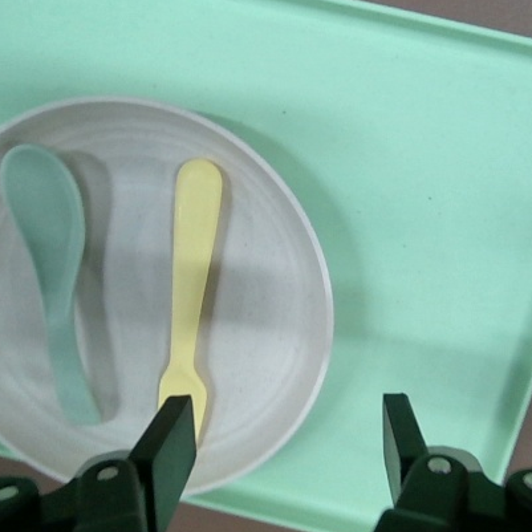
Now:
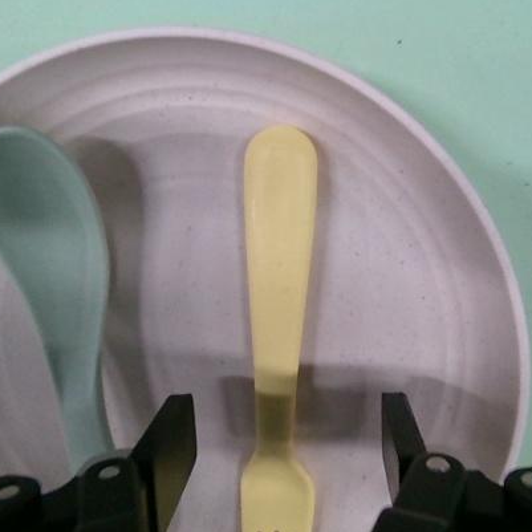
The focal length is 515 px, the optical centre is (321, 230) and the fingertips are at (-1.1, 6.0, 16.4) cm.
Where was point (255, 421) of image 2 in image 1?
[170, 345]
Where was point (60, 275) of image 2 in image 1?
[53, 238]
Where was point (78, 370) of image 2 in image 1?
[60, 300]
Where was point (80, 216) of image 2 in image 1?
[69, 204]
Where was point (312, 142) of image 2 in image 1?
[220, 172]
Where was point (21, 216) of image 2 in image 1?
[32, 201]
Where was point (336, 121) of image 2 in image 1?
[235, 161]
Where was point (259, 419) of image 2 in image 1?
[173, 345]
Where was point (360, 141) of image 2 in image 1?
[249, 175]
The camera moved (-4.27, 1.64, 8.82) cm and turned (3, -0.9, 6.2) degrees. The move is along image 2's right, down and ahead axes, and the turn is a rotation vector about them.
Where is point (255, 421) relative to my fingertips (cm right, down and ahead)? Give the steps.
Same point in image 1: (170, 345)
Lens distortion: small
With the camera's turn undone = (170, 345) rotated by (-3, 0.9, -6.2) degrees = (192, 389)
Shift in x = 192 - 255 = -63 px
Pixels from centre = 192 - 321 = -129 px
Depth = (focal length * move right - pixels from centre * move ahead) / shift = (515 * (-4.27) - (-129) * 8.82) / (-63) = (-2199.05 - (-1137.78)) / (-63) = -1061.27 / (-63) = 16.8 cm
Right of the camera = (x - centre x) * depth / focal length = (255 - 321) * 16.8 / 515 = -2.2 cm
Down from the camera = (y - centre y) * depth / focal length = (421 - 230) * 16.8 / 515 = 6.2 cm
From the fingertips = (right, down, depth) - fingertips = (-2.2, 6.2, 16.8) - (-1.1, 6.0, 16.4) = (-1.1, 0.2, 0.4) cm
Would the fingertips close on that exact spot? yes
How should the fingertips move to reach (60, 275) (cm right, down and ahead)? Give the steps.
Same point in image 1: (53, 238)
Lens distortion: small
With the camera's turn undone = (53, 238) rotated by (-3, 0.9, -6.2) degrees = (66, 293)
Shift in y = 293 - 275 = 18 px
Pixels from centre = 293 - 230 = 63 px
Depth = (focal length * move down - pixels from centre * move ahead) / shift = (515 * 1.64 - 63 * 8.82) / 18 = (844.6 - 555.66) / 18 = 288.94 / 18 = 16.1 cm
Right of the camera = (x - centre x) * depth / focal length = (60 - 321) * 16.1 / 515 = -8.2 cm
Down from the camera = (y - centre y) * depth / focal length = (275 - 230) * 16.1 / 515 = 1.4 cm
From the fingertips = (right, down, depth) - fingertips = (-8.2, 1.4, 16.1) - (-1.1, 6.0, 16.4) = (-7.1, -4.6, -0.3) cm
Would the fingertips close on that exact spot? no
